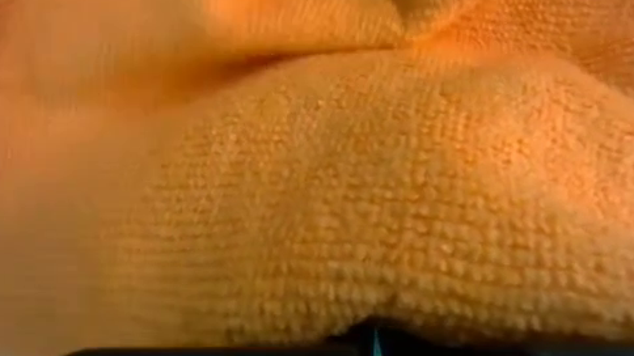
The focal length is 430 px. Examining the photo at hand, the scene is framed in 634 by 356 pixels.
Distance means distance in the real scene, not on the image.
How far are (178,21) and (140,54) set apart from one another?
0.67 inches

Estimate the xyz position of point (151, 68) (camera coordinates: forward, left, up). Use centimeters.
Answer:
(14.2, 5.4, 3.6)

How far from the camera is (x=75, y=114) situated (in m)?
0.149

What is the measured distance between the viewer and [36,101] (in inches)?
6.05

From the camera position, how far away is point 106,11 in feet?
0.492

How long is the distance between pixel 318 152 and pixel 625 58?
0.324 feet

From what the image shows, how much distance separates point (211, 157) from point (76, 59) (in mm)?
76

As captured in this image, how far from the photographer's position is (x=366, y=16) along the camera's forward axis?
12.8 cm

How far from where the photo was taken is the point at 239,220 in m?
0.098

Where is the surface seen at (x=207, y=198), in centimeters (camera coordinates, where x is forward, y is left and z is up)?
(10.6, 2.7, -0.5)

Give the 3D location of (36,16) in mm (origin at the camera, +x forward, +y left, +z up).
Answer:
(157, 101, 58)

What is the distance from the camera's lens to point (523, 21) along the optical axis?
130mm

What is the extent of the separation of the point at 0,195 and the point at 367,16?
0.133 meters

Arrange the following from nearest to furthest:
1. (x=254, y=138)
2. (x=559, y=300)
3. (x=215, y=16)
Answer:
(x=559, y=300)
(x=254, y=138)
(x=215, y=16)

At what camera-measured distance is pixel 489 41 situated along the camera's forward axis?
0.421 ft

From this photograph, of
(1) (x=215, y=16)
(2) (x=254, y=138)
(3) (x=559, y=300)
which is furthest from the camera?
(1) (x=215, y=16)

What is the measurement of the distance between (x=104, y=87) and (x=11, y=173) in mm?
44

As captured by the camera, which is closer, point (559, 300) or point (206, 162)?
point (559, 300)

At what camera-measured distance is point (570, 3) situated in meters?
0.130

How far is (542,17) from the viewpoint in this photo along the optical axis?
0.130 metres

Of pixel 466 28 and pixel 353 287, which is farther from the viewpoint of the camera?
pixel 466 28

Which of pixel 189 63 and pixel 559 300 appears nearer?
pixel 559 300
